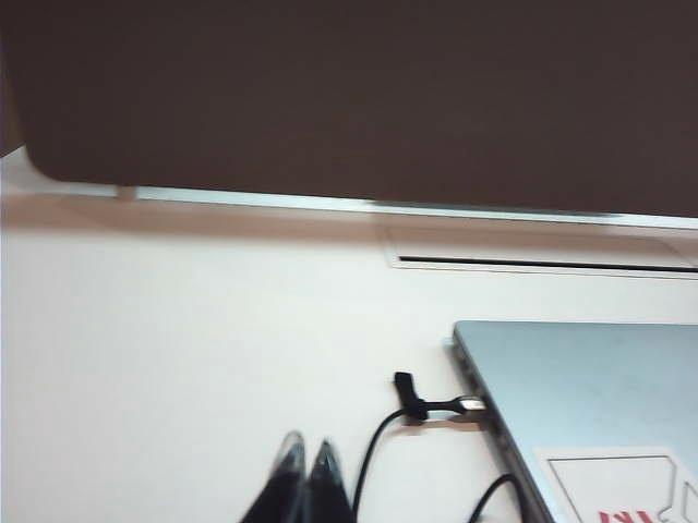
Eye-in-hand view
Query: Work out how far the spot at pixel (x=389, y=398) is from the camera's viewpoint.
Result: 34.4 centimeters
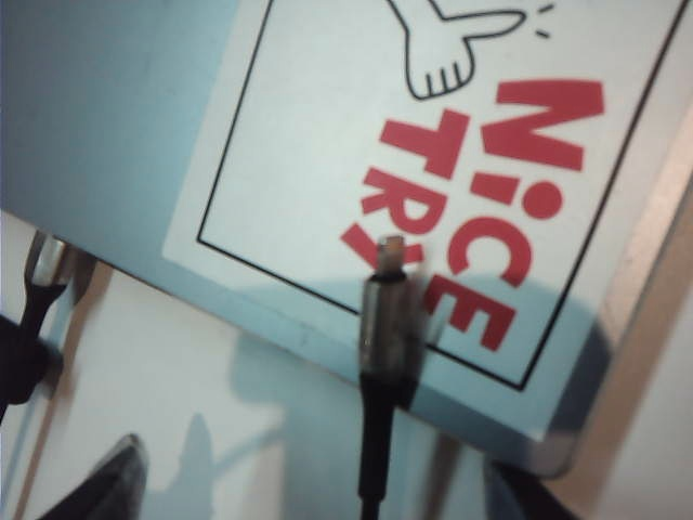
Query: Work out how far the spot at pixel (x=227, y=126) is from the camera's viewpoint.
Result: 11.0 centimeters
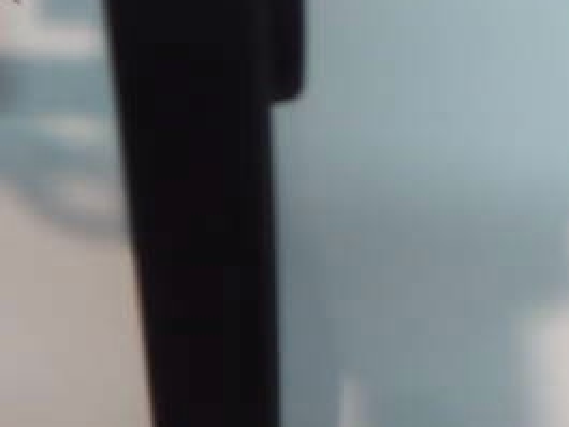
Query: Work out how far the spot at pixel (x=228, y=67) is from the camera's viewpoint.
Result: 6.4 centimeters
